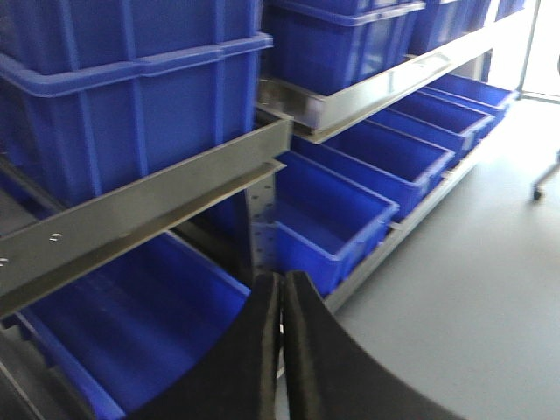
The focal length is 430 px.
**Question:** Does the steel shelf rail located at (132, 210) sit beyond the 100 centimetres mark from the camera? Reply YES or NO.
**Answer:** NO

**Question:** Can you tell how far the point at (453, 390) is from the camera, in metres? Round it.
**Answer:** 1.26 metres

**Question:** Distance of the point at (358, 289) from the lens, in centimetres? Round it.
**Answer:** 149 centimetres

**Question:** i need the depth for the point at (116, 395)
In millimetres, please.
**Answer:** 901 millimetres

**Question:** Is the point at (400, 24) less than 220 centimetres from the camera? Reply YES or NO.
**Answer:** YES

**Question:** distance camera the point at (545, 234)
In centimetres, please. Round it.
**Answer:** 184 centimetres

